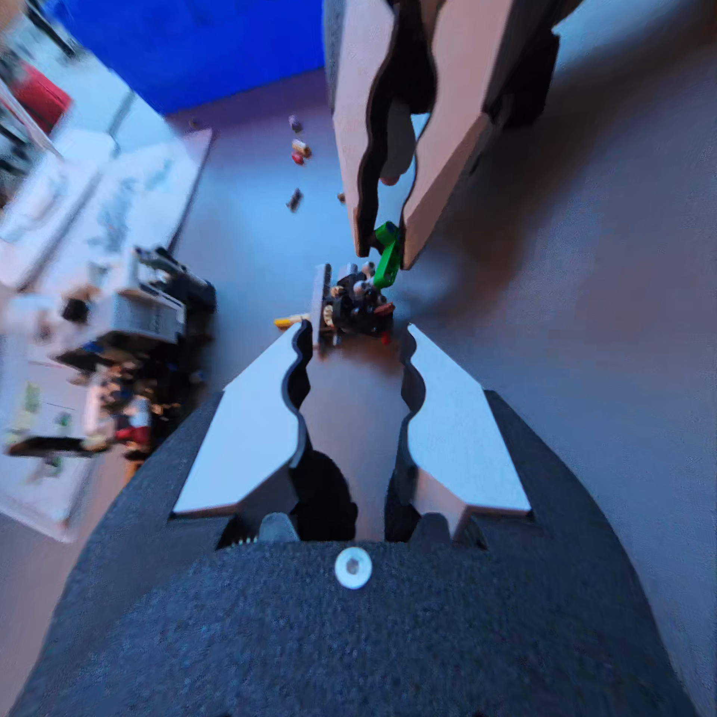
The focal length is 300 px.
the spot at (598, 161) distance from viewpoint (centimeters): 16.1
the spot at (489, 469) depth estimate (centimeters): 7.0
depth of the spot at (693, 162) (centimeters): 14.4
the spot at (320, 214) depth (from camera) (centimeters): 22.1
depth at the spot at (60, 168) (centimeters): 41.0
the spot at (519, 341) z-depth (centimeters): 14.8
